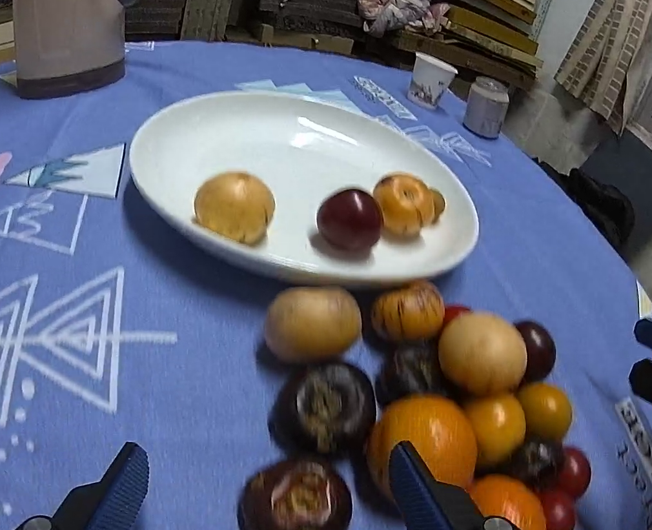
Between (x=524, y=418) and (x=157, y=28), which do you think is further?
(x=157, y=28)

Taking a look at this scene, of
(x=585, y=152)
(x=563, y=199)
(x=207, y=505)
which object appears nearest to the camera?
(x=207, y=505)

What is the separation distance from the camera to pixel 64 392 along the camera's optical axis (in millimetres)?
142

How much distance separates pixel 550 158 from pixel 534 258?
1.596 metres

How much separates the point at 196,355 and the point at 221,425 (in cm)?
3.8

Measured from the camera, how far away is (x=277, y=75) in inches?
21.48

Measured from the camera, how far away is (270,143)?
0.346 metres

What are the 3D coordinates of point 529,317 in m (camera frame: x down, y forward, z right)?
(0.033, 0.279, 0.159)

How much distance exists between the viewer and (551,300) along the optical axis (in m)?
0.309

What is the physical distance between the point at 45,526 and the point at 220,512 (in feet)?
0.285

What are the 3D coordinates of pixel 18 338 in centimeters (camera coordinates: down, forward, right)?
(3.0, 15.3, -15.3)

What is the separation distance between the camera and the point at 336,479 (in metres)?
0.132

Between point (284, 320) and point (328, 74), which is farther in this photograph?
point (328, 74)

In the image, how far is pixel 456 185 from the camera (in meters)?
0.324

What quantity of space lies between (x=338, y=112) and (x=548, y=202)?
0.312 metres

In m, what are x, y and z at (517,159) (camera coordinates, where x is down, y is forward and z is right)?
(-0.181, 0.575, 0.309)

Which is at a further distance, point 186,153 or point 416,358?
point 186,153

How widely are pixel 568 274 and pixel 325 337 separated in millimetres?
317

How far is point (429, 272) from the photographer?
0.706 feet

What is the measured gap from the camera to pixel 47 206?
23.0 centimetres

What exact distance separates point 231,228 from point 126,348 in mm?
85

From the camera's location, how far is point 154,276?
0.679 ft

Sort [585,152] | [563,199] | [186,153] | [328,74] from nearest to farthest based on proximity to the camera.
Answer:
[186,153], [563,199], [328,74], [585,152]
